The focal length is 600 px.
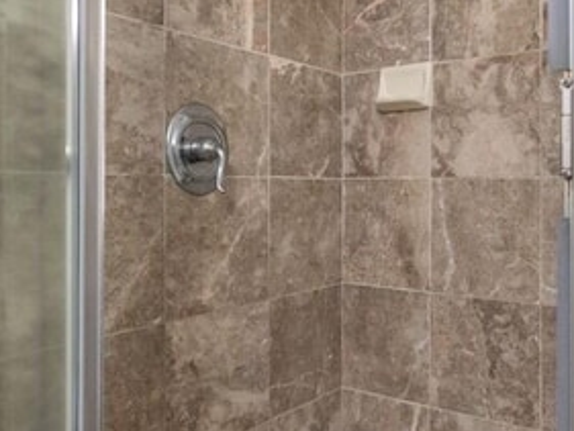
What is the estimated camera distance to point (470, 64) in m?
1.52

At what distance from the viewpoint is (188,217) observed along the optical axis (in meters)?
1.34

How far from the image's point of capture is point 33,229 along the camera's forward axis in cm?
79

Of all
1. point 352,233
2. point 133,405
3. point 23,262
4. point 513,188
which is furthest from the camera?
point 352,233

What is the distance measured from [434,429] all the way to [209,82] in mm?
1097

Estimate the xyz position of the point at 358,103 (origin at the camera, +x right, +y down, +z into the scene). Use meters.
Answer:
(0.21, -0.33, 1.73)

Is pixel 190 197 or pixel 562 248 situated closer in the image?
pixel 562 248

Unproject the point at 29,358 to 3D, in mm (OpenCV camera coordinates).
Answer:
(-334, 184, 799)

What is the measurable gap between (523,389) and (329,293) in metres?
0.57

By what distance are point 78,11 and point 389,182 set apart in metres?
1.10

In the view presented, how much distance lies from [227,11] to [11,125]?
766mm

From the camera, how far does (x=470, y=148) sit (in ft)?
5.03

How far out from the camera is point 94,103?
0.77 m

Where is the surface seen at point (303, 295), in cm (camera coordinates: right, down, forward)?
(5, 22, 166)

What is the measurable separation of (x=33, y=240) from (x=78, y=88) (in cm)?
20

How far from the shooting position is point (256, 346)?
5.01 feet

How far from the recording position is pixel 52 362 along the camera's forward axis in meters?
0.79

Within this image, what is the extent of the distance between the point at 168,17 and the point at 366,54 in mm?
652

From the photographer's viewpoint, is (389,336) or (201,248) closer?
(201,248)

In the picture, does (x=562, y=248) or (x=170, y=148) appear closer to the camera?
(x=562, y=248)

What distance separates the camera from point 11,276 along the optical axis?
2.58 feet

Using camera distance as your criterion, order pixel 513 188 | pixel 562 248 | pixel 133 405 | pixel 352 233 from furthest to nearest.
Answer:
1. pixel 352 233
2. pixel 513 188
3. pixel 133 405
4. pixel 562 248

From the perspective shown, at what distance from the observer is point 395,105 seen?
1.63 metres
